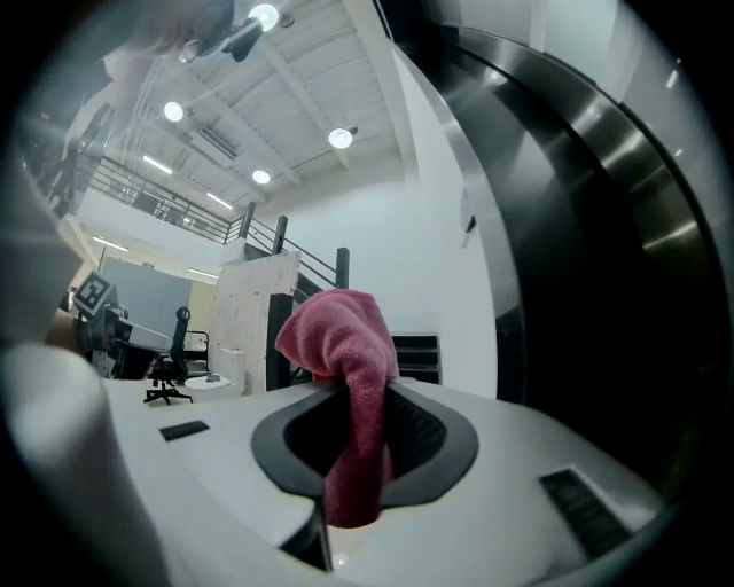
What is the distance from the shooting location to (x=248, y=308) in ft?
5.636

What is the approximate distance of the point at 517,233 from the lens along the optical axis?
0.429 ft

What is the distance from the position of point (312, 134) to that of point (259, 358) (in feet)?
15.244

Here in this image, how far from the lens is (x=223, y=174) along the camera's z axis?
347.6 centimetres

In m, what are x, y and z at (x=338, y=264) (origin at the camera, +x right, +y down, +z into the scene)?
(-0.405, -0.320, 2.426)

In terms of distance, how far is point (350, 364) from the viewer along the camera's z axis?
0.091 m

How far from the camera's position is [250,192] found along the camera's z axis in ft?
13.720

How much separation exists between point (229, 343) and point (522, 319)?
249.9 cm

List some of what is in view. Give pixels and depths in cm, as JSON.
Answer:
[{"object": "cloth", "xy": [367, 396], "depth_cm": 8.8}]

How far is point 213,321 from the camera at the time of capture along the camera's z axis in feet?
6.479

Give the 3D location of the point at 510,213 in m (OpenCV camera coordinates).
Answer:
(0.145, -0.074, 0.136)

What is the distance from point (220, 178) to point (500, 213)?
21.052 feet

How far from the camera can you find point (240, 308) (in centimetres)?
178.1

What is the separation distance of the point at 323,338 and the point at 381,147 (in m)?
4.886

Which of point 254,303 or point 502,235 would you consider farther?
point 254,303

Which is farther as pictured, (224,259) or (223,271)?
(224,259)

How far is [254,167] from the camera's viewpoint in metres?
3.676

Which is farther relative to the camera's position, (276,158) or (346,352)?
(276,158)
